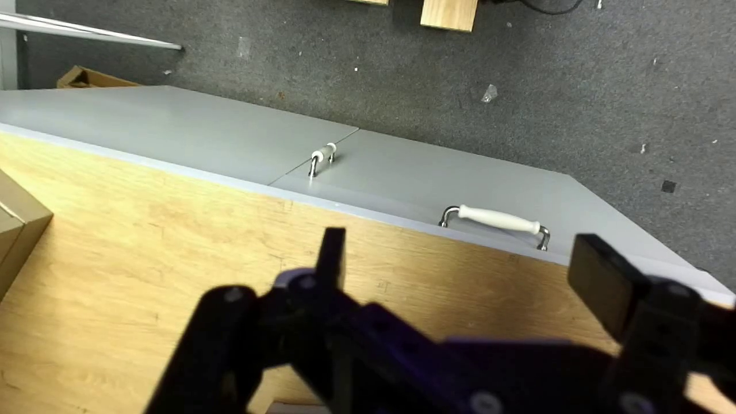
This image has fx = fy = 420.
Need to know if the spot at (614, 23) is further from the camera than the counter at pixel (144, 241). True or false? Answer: true
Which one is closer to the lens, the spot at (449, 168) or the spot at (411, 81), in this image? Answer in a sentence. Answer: Comparing the spot at (449, 168) and the spot at (411, 81), the smaller distance from the camera belongs to the spot at (449, 168).
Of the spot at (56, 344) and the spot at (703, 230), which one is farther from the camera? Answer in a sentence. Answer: Depth comparison of the spot at (703, 230) and the spot at (56, 344): the farther is the spot at (703, 230).
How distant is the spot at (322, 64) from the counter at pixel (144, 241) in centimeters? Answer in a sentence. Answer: Between the counter at pixel (144, 241) and the spot at (322, 64), the distance is 80.5 centimetres.
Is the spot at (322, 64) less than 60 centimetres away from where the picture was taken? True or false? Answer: false
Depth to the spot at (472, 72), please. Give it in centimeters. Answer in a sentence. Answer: The distance between the camera and the spot at (472, 72) comes out to 109.2 centimetres.
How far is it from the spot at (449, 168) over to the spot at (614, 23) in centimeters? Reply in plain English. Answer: Straight-line distance, the spot at (449, 168) to the spot at (614, 23): 60.2 centimetres.
